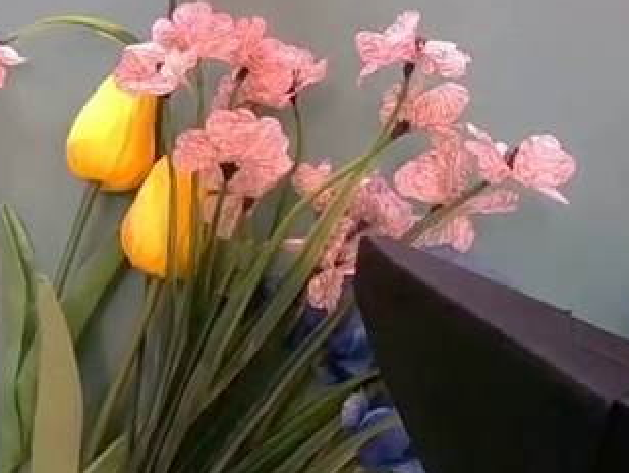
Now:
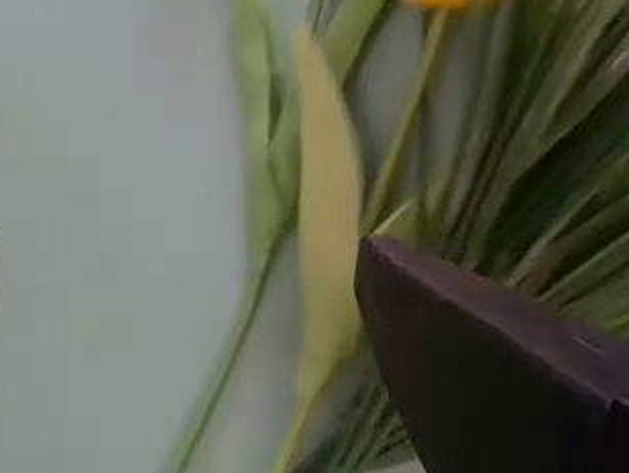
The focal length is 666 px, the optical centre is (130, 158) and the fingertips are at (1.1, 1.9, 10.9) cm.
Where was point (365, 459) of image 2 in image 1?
out of view
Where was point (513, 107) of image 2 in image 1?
[190, 361]
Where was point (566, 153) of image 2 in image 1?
[227, 403]
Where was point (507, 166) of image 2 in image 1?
[183, 410]
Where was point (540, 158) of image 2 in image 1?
[207, 407]
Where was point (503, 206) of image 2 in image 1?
[182, 445]
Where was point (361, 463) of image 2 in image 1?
out of view
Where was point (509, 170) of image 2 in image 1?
[185, 414]
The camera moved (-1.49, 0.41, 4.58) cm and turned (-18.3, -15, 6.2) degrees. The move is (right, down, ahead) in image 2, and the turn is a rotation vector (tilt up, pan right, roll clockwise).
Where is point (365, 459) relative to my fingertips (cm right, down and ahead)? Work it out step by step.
In image 1: out of view, so can't triangulate
Depth ≈ 18.8 cm
Right of the camera = (x − centre x) × depth / focal length = (365 − 130) × 18.8 / 666 = 6.6 cm
Down from the camera = (y − centre y) × depth / focal length = (459 − 158) × 18.8 / 666 = 8.5 cm
Offset = (right, down, depth) − fingertips = (6.6, 8.5, 18.8) − (1.1, 1.9, 10.9) = (5.5, 6.6, 7.9) cm
Would the fingertips close on that exact spot? no
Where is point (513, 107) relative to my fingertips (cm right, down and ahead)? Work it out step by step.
In image 1: (190, 361)
Lens distortion: small
With the camera's turn undone = (190, 361) rotated by (18.3, 15, -6.2) degrees = (380, 130)
Disparity in x = 380 − 513 = -133 px
Pixels from centre = 380 − 130 = 250 px
Depth = (focal length × move right − pixels from centre × move ahead) / disparity = (666 × (-1.49) − 250 × 4.58) / (-133) = (-992.34 − 1145) / (-133) = -2137.34 / (-133) = 16.1 cm
Right of the camera = (x − centre x) × depth / focal length = (513 − 130) × 16.1 / 666 = 9.3 cm
Down from the camera = (y − centre y) × depth / focal length = (107 − 158) × 16.1 / 666 = -1.2 cm
Offset = (right, down, depth) − fingertips = (9.3, -1.2, 16.1) − (1.1, 1.9, 10.9) = (8.2, -3.1, 5.2) cm
Would the fingertips close on that exact spot? no
